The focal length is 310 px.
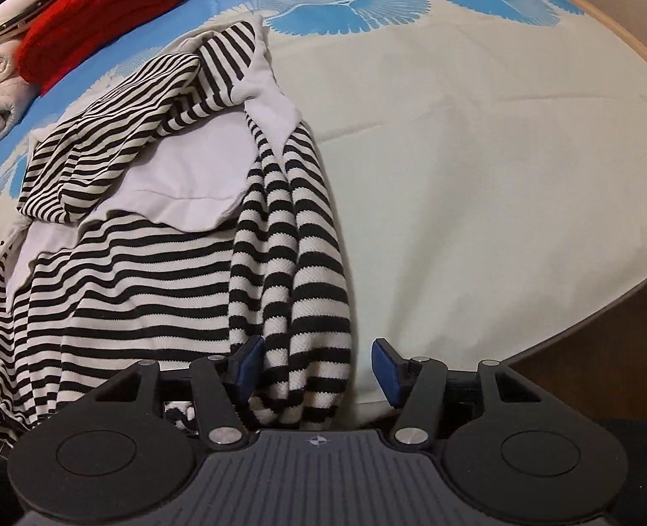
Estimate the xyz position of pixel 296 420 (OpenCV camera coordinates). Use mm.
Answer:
(-13, 76, 140)

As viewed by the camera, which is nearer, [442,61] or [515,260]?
[515,260]

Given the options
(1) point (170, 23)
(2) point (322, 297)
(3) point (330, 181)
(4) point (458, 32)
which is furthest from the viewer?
(1) point (170, 23)

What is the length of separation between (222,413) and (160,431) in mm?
16

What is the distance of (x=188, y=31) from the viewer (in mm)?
444

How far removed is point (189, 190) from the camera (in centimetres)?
23.8

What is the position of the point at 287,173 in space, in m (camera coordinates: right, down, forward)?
(-0.024, -0.061, 0.207)

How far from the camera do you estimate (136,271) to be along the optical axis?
0.207 metres

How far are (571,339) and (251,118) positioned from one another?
0.304 meters

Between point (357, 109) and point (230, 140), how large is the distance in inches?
4.52

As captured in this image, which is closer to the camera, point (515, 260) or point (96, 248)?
point (515, 260)

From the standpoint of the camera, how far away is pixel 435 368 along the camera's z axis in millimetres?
87

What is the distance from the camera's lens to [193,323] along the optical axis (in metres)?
0.187

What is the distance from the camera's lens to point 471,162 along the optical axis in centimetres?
21.3

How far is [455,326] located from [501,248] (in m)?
0.063

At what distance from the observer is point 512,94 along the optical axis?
0.787 ft

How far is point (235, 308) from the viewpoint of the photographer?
0.173 meters

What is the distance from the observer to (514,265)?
0.178 metres

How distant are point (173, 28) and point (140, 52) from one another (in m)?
0.090

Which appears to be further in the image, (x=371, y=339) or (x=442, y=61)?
(x=442, y=61)

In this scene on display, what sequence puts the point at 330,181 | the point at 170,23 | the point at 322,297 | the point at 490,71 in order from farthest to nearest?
the point at 170,23, the point at 490,71, the point at 330,181, the point at 322,297

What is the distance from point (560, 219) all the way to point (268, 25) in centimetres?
45.7

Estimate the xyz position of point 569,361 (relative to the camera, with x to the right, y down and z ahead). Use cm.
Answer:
(15.6, 6.1, 14.7)
